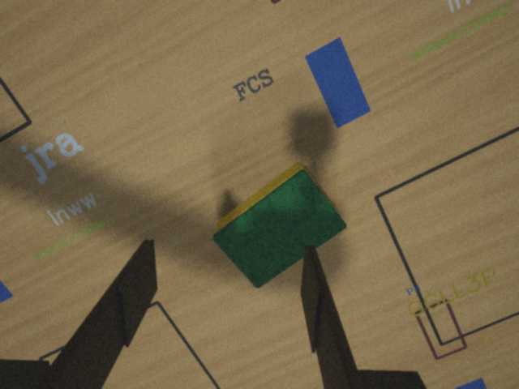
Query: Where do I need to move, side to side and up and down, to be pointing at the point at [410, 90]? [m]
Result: 0.13 metres to the right and 0.07 metres up, then it's aligned.
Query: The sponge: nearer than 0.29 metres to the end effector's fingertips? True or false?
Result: True
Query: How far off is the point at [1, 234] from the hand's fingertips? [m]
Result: 0.27 metres in a straight line.
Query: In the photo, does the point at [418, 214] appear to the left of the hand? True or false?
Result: False
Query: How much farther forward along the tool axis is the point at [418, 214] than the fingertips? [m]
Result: Roughly 0.15 metres ahead of the tips.
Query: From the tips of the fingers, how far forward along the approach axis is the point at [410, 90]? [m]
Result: Around 0.15 metres to go.
